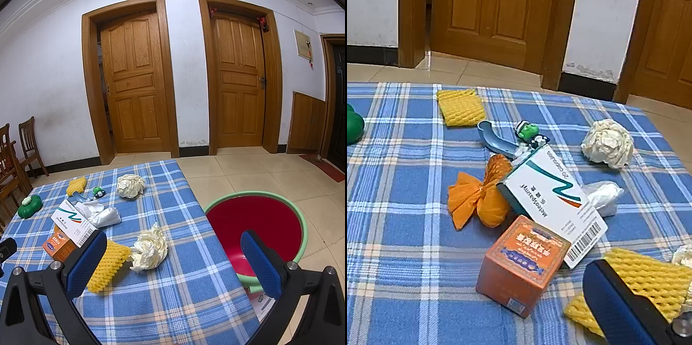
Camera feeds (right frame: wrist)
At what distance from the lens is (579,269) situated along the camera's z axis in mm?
257

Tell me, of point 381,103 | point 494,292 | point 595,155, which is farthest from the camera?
point 381,103

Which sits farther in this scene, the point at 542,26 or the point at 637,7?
the point at 542,26

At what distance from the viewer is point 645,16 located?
5.159 ft

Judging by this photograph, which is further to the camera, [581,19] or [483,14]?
[483,14]

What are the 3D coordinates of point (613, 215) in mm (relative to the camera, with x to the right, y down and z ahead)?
(96, 42, 314)

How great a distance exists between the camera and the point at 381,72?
173.1 cm

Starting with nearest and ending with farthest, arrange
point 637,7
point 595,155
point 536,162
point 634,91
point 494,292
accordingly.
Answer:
1. point 494,292
2. point 536,162
3. point 595,155
4. point 637,7
5. point 634,91

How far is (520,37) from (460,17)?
41.4 cm

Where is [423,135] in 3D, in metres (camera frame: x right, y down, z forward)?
(-0.111, -0.044, 0.362)

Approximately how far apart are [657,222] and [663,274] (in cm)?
10.4

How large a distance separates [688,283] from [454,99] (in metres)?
0.347

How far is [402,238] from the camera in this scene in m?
0.246

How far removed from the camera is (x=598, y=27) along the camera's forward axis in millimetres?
1630

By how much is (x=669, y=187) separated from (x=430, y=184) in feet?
0.928

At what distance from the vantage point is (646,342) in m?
0.071

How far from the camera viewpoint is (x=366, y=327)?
0.594 ft

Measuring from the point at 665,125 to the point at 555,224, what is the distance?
185.6 centimetres

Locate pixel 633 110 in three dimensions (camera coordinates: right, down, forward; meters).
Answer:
(0.201, -0.105, 0.529)

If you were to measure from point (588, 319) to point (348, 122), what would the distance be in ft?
1.014

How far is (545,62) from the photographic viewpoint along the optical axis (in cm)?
179.7

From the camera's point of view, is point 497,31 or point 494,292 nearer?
point 494,292

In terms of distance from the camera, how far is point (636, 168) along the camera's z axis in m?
0.389
